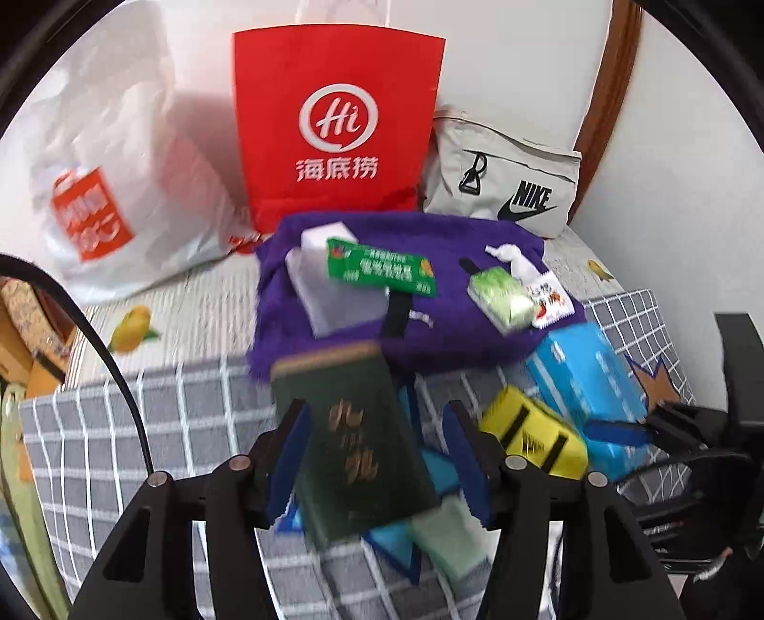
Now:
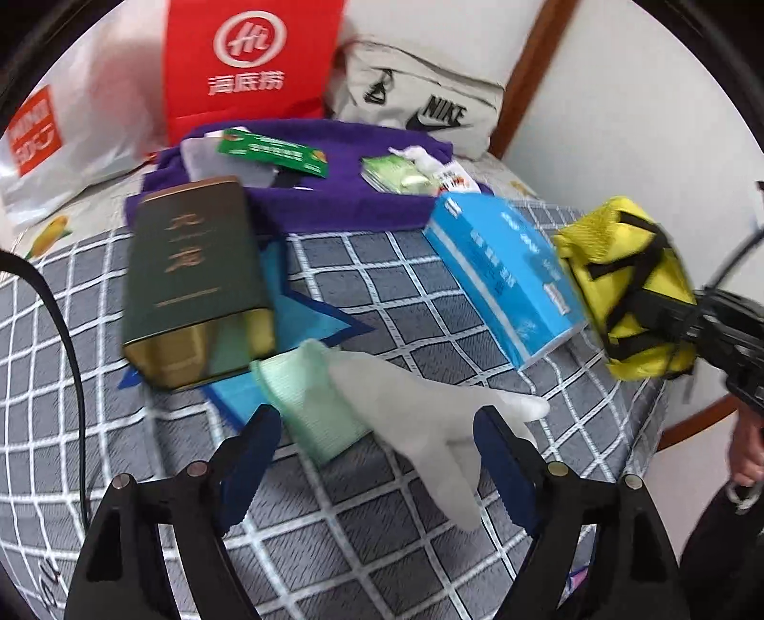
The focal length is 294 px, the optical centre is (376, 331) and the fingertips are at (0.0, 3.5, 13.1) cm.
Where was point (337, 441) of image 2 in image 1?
[466, 563]
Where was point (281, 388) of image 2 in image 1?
[427, 535]
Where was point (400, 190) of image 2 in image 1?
[509, 322]
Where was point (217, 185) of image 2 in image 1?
[363, 362]
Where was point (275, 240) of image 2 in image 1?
[405, 385]
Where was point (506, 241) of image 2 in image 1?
[599, 390]
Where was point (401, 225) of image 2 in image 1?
[508, 355]
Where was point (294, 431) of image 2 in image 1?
[434, 560]
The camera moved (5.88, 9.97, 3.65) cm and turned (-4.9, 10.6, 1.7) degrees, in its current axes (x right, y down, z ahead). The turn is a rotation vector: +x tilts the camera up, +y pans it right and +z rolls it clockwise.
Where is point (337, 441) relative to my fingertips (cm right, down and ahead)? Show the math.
Same point in image 1: (466, 563)
Lens distortion: too large to triangulate
Estimated depth ≈ 14.4 cm
Right of the camera ≈ -2.0 cm
Down from the camera ≈ 5.7 cm
From the fingertips = (right, down, depth) − fingertips = (-2.0, 5.7, 14.4) − (0.0, 3.5, 13.1) = (-2.0, 2.2, 1.3) cm
Is that point where the fingertips would close? no
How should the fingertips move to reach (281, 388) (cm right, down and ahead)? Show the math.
Same point in image 1: (427, 535)
Lens distortion: too large to triangulate
Estimated depth ≈ 15.3 cm
Right of the camera ≈ -5.2 cm
Down from the camera ≈ 3.1 cm
From the fingertips = (right, down, depth) − fingertips = (-5.2, 3.1, 15.3) − (0.0, 3.5, 13.1) = (-5.2, -0.4, 2.2) cm
Is that point where the fingertips would close? no
